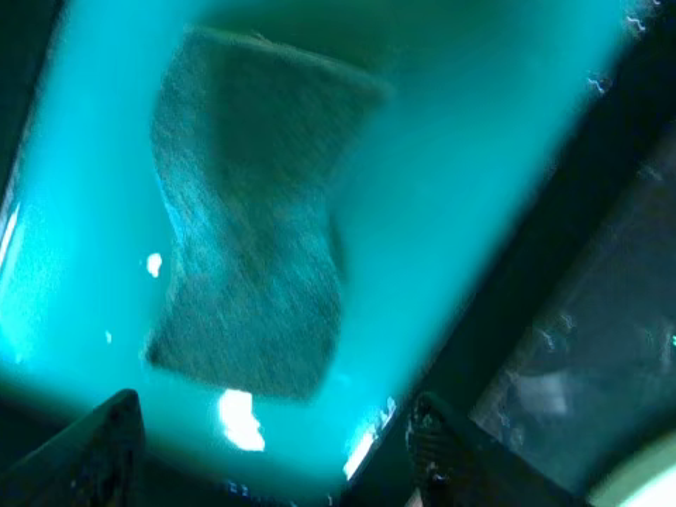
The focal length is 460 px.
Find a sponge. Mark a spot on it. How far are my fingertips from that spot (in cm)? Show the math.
Where the fingertips would meet: pixel (272, 416), depth ≈ 9.5 cm
Sponge: pixel (265, 106), depth ≈ 13.4 cm
Ahead = object depth − fingertip depth = 13.4 − 9.5 = 3.9 cm
Right of the fingertips ≈ -0.2 cm
Down from the fingertips ≈ -7.7 cm
Straight-line distance = √(ahead² + right² + down²) = √(3.9² + (-0.2)² + (-7.7)²) = 8.6 cm
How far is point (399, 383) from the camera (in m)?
0.192
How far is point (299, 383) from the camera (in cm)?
16.1
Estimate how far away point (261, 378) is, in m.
0.159
